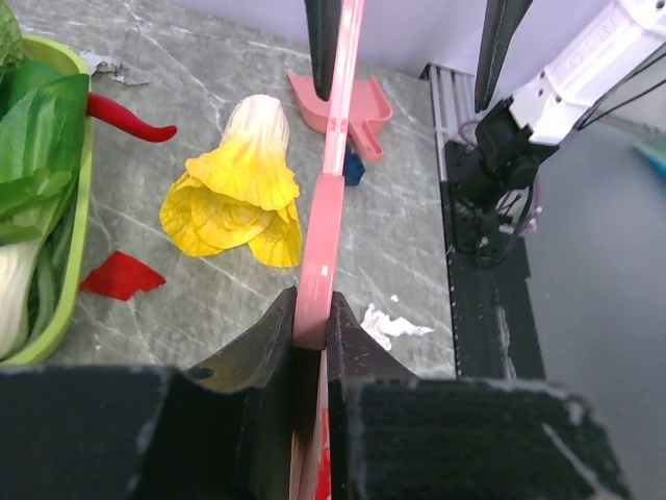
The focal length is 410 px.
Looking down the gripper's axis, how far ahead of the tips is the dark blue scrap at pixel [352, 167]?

13.6in

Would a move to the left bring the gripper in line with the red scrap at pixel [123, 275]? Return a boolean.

True

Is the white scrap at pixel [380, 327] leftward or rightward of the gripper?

Right

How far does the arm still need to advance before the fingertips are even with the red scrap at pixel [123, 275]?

5.9in

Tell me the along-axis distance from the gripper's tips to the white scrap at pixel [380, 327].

5.1in

